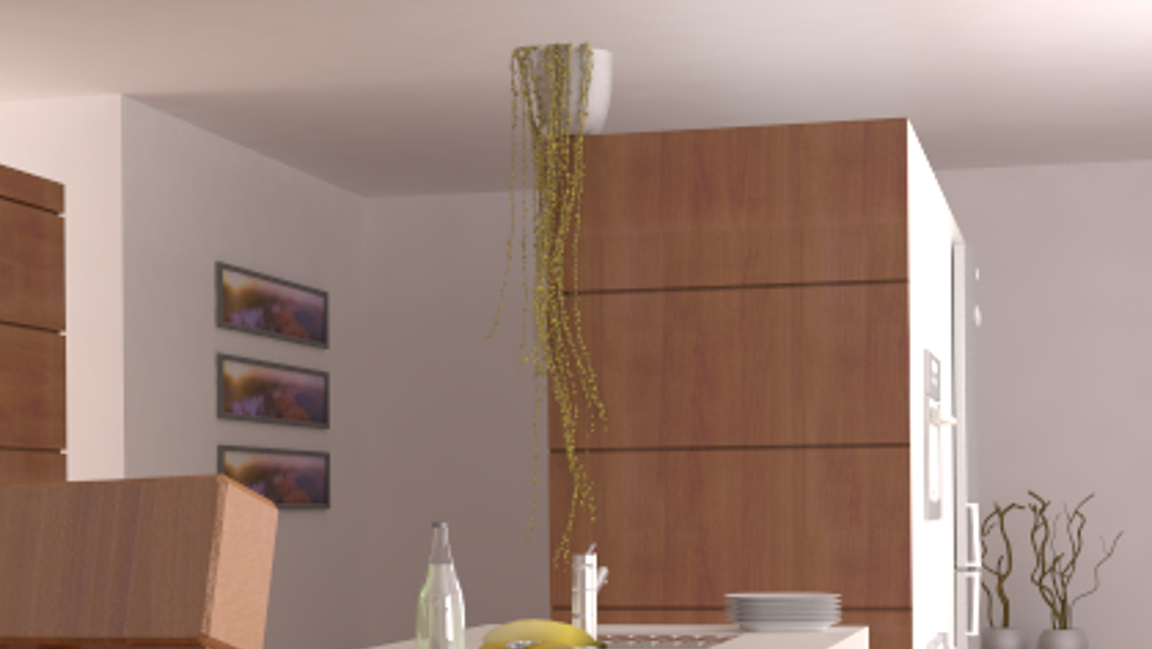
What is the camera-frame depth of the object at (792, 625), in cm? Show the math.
Opposite edges: (732, 629), (840, 625)
Physical span across the line of sight ≈ 22.1 cm
Span in pixels = √((840 - 732)² + (629 - 625)²) = 108 px
Focal length ≈ 2440 px
Depth = focal length · physical span / span in pixels = 2440 · 22.1 / 108 = 499.3 cm
